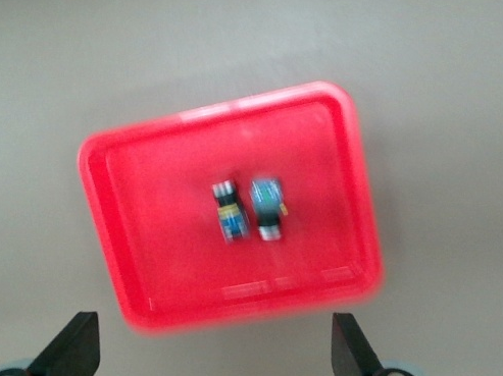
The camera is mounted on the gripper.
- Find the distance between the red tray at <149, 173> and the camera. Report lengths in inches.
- The red tray at <149, 173> sits about 19.7 in away.
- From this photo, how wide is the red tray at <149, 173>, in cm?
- About 33.0 cm.
